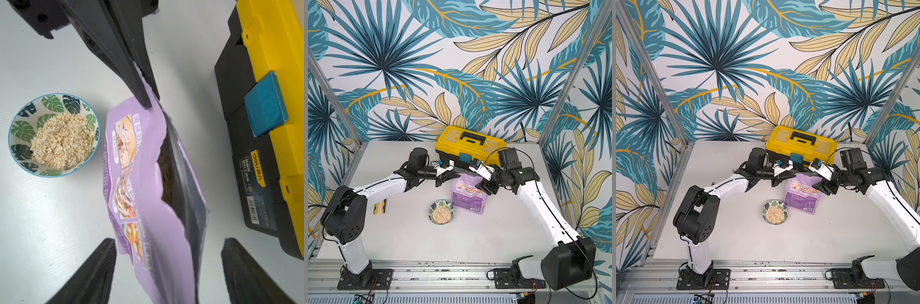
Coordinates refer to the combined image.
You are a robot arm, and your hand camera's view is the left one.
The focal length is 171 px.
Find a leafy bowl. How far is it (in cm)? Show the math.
Location: (22, 128)
Edges: (54, 93), (54, 176)
Span in pixels = 176 - 93 = 83 px
Physical span ~ 12.1 cm
Depth = focal length * physical span / span in pixels = 171 * 12.1 / 83 = 24.9 cm
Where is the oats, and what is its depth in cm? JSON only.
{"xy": [62, 141], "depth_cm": 26.6}
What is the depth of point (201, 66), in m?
0.395
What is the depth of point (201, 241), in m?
0.075
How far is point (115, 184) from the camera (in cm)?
17.4
